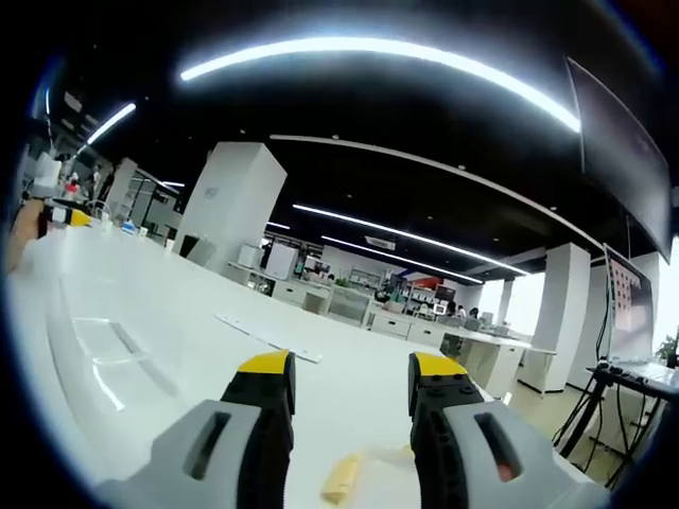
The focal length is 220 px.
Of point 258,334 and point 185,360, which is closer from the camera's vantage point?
point 185,360

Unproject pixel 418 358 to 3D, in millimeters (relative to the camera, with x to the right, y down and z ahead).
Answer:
(33, 49, 98)

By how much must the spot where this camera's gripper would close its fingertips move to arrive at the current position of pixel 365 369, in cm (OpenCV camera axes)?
(2.1, 21.4, 36.5)

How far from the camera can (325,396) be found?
0.311m

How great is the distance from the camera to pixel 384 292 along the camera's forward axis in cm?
480.1

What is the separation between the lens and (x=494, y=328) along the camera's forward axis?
4.164 meters

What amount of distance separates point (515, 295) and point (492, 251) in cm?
144.6

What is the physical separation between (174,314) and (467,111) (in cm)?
251.6

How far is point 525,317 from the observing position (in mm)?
3901

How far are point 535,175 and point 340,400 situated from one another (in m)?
3.064

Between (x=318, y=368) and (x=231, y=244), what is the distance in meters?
3.088

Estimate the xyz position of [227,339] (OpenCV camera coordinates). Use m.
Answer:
(-0.255, 0.168, 0.386)

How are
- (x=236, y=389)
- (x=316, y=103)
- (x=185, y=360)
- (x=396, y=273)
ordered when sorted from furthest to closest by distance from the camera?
(x=396, y=273)
(x=316, y=103)
(x=185, y=360)
(x=236, y=389)

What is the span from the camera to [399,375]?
50.0cm

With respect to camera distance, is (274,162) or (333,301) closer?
(333,301)

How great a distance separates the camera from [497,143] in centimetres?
183.1

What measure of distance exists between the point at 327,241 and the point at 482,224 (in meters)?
3.342

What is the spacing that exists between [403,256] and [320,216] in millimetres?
2081

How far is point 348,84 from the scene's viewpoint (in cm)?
177.0

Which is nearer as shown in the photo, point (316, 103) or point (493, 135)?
point (493, 135)

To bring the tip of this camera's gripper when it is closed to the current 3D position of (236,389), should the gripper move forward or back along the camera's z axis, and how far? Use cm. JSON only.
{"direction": "back", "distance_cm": 6.1}

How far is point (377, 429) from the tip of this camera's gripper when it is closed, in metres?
0.216

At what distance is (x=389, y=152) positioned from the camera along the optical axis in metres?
2.539

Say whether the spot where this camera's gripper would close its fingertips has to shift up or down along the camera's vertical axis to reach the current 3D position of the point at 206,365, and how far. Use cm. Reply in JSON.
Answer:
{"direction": "down", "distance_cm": 10.7}

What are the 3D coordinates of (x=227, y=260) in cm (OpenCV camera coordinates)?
(-182.6, 3.3, 293.1)

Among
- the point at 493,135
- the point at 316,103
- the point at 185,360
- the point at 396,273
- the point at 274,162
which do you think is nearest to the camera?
the point at 185,360

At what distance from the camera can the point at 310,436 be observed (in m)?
0.195
